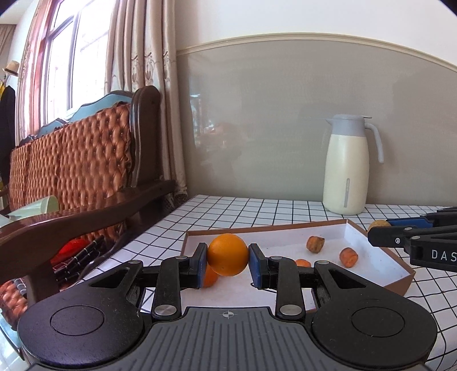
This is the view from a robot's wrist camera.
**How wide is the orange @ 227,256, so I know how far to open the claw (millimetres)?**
28 millimetres

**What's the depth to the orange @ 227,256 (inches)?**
5.3 inches

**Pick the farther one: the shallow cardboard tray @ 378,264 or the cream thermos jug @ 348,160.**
The cream thermos jug

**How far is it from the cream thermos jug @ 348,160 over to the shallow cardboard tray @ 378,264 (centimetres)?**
29.6 centimetres

